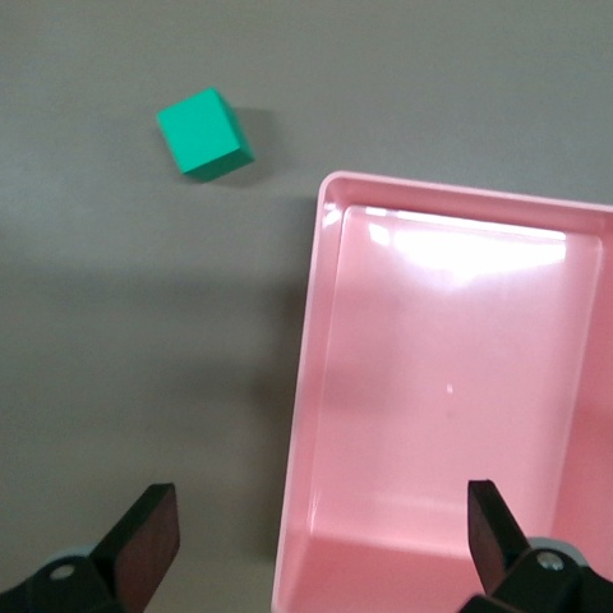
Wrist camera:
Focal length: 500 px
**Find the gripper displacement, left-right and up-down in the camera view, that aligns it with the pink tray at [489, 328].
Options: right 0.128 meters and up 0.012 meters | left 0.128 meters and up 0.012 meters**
right 0.128 meters and up 0.012 meters

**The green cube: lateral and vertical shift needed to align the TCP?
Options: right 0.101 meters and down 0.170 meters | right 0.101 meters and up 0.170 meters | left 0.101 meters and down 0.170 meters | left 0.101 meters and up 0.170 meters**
left 0.101 meters and up 0.170 meters

